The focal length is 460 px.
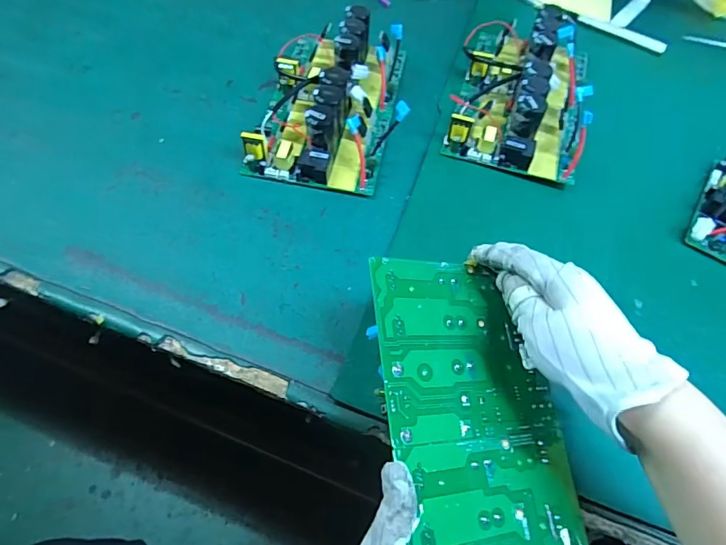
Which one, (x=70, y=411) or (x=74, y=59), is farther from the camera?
(x=70, y=411)

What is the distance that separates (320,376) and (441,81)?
15.72 inches

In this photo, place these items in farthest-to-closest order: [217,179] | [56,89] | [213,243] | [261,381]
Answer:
[56,89], [217,179], [213,243], [261,381]

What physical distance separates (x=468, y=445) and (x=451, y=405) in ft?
0.086

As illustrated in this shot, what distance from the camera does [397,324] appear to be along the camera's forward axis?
0.301m

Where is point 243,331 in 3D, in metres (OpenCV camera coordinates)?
(-0.099, 0.049, 0.383)

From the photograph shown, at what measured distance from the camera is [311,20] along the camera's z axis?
0.614 meters

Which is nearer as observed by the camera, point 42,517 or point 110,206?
point 110,206

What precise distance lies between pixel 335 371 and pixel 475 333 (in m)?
0.115

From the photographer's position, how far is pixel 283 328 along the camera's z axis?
388 millimetres

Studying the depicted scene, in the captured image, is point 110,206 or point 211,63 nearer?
point 110,206

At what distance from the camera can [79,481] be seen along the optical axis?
962 mm

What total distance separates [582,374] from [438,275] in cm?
11.2

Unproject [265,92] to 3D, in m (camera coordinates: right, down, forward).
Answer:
(-0.116, -0.214, 0.540)

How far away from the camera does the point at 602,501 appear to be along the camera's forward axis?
0.334 metres

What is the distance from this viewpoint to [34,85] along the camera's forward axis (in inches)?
20.97

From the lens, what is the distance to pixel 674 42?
0.632 meters

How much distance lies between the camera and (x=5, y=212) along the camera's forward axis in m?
0.430

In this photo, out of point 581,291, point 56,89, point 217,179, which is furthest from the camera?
point 56,89

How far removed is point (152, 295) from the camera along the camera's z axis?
1.297 ft

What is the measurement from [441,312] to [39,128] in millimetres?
482

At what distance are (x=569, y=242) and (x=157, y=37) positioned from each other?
549 millimetres

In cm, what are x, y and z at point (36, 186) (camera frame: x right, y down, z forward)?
(-32.5, -8.5, 45.2)
